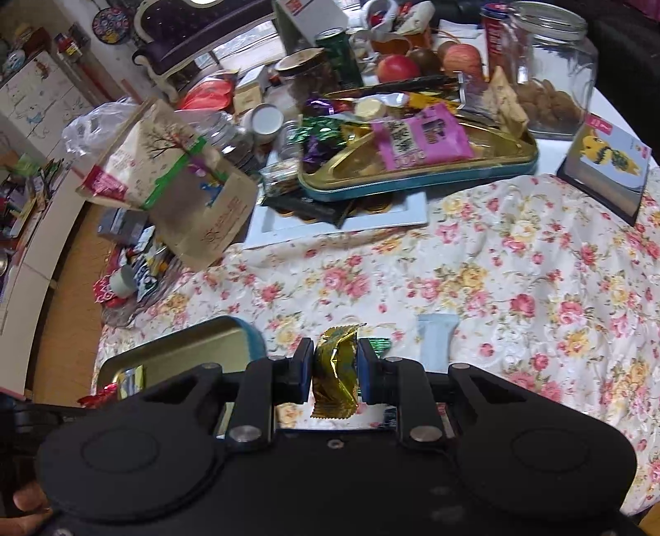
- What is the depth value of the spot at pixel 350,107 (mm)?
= 375
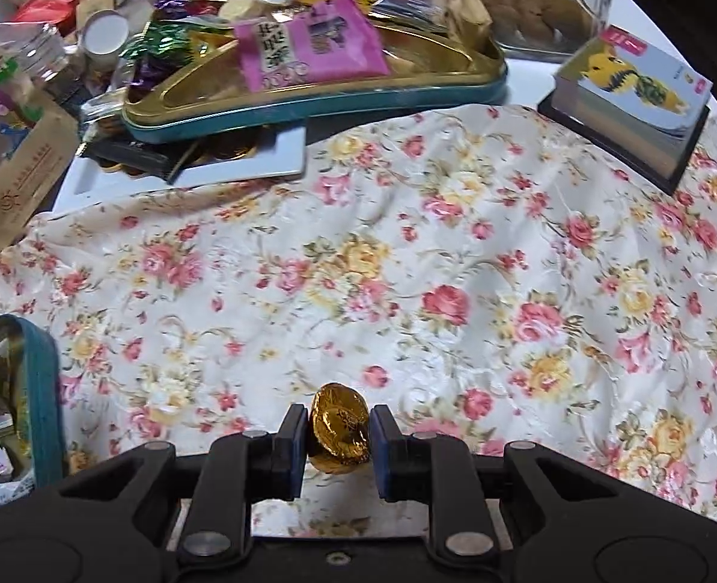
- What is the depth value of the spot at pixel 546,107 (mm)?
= 321
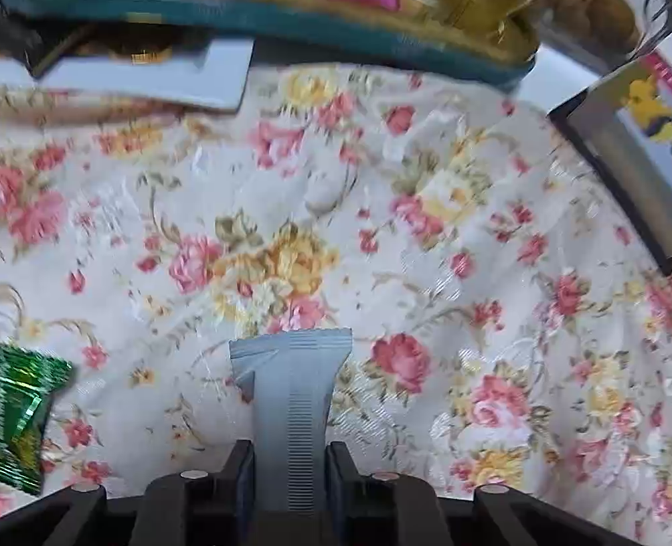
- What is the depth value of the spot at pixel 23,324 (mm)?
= 181
